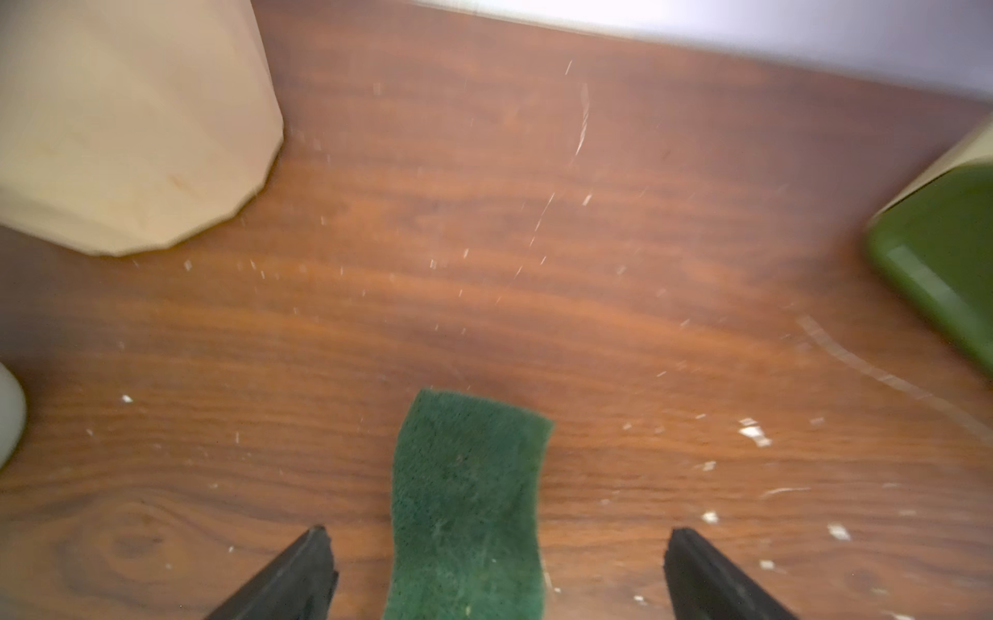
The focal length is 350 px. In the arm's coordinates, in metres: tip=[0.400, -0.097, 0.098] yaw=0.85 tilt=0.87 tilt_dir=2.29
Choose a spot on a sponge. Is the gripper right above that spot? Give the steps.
Sponge: at (467, 504)
Where the gripper would land: (477, 517)
Gap right in the image ≈ -0.005 m
Gap up in the image ≈ 0.005 m
Image right, in the arm's axes = (cos(yaw), sin(yaw)) = (cos(0.85), sin(0.85)) = (0.660, 0.751)
Image up, in the arm's axes = (-sin(yaw), cos(yaw)) = (-0.751, 0.660)
Move = gap right * image right + gap up * image up = -0.005 * (0.660, 0.751) + 0.005 * (-0.751, 0.660) = (-0.007, 0.000) m
Target = tip + move = (0.400, -0.097) + (-0.007, 0.000) = (0.393, -0.097) m
Distance to move = sqrt((-0.007)^2 + 0.000^2) = 0.007 m
Lined up (within 0.02 m)? 0.007 < 0.02, so yes
